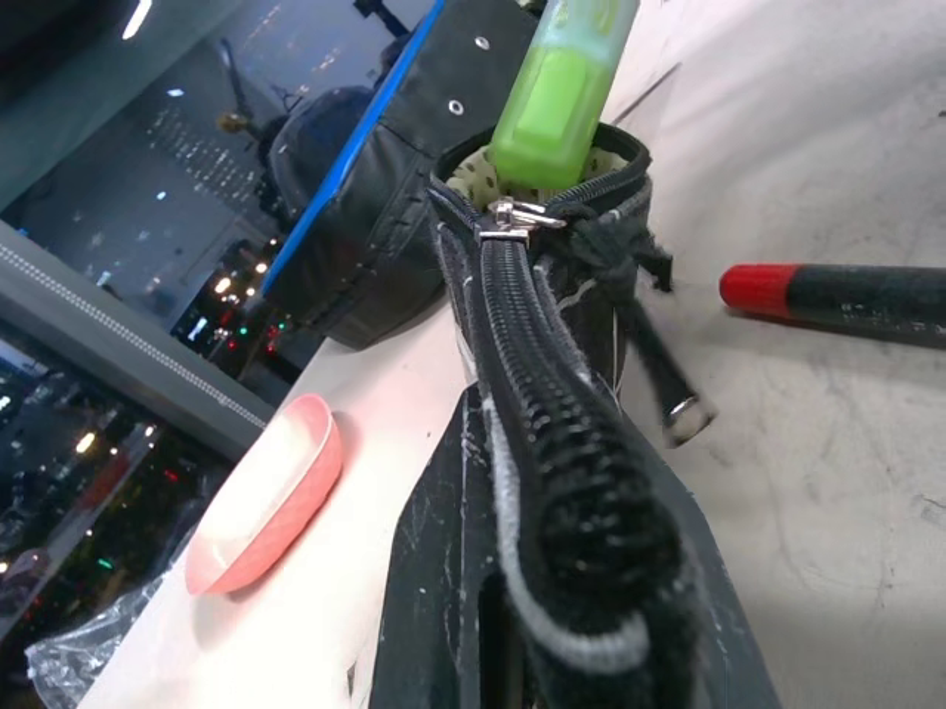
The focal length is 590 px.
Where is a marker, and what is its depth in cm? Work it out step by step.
Position in the image: (875, 299)
Opposite edges: (832, 325), (834, 266)
Size in pixels = sqrt((834 - 832)**2 + (325 - 266)**2) = 59 px
Actual size ~ 1.7 cm
Depth = focal length * actual size / size in pixels = 590 * 1.7 / 59 = 17.0 cm
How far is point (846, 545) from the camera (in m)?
0.132
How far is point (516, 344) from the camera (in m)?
0.070
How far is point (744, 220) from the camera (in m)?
0.237
